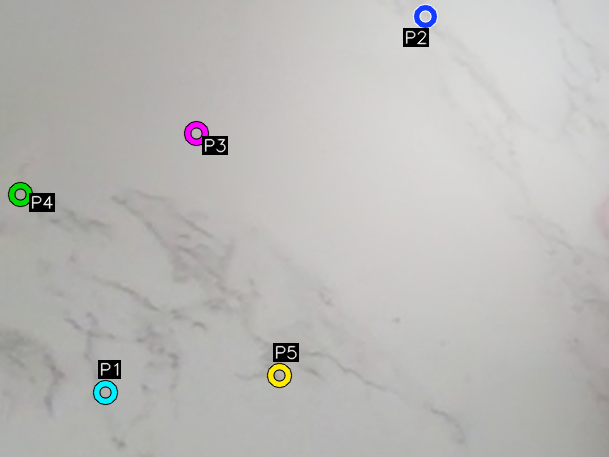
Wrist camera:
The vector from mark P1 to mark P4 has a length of 5.7 cm.
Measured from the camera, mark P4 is 22.1 cm away.
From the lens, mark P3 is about 24.8 cm away.
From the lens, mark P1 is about 22.1 cm away.
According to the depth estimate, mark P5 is 24.5 cm from the camera.
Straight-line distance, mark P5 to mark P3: 7.4 cm.
